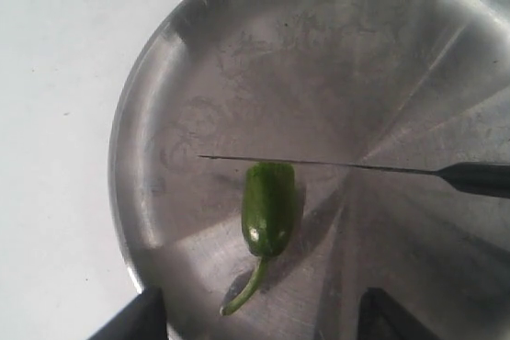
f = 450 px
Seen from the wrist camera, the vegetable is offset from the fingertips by 0.3 cm to the right.
